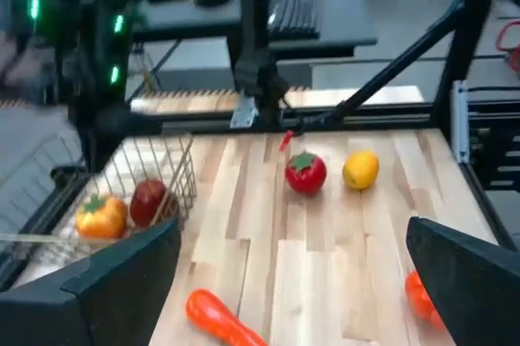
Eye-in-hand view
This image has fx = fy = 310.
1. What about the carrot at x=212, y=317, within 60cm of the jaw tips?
yes
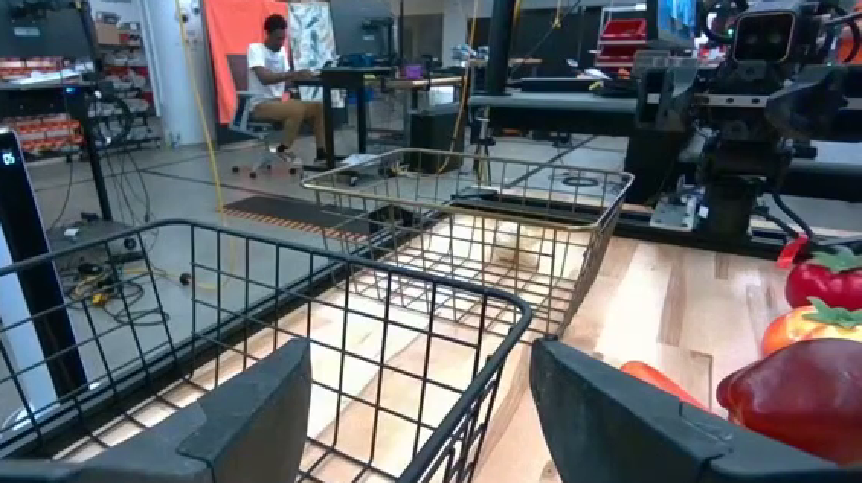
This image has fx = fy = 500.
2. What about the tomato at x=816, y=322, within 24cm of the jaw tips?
no
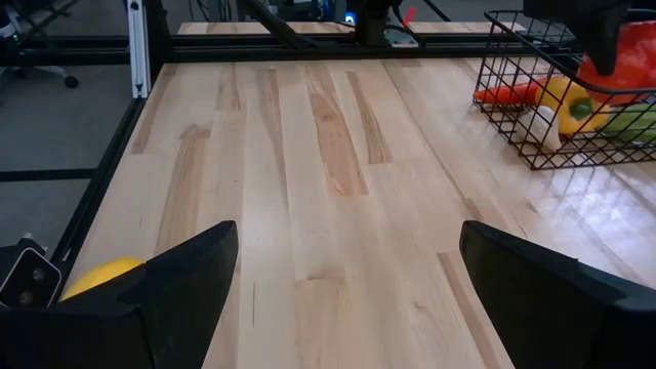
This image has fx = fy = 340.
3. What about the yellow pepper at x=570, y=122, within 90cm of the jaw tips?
yes
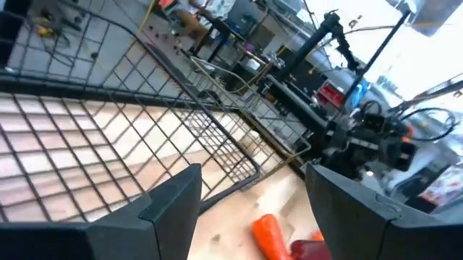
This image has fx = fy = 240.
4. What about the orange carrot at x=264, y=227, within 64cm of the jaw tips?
yes
